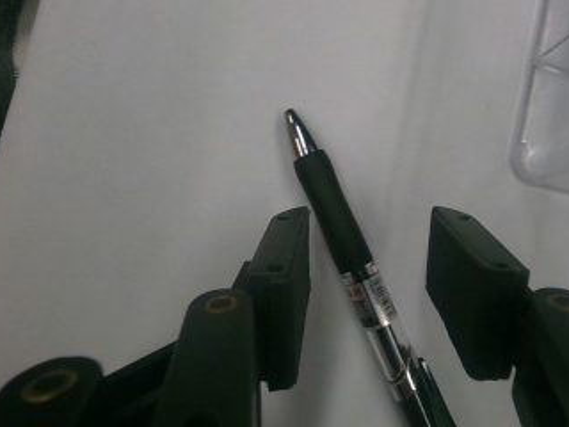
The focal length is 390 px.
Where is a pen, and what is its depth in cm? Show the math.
Location: (406, 369)
Edges: (342, 280), (376, 265)
Span in the image = sqrt((376 - 342)**2 + (280 - 265)**2) = 37 px
True span ~ 1.2 cm
Depth = focal length * true span / span in the image = 390 * 1.2 / 37 = 12.6 cm
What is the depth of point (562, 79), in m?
0.140
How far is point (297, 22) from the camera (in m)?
0.131
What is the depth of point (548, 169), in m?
0.137
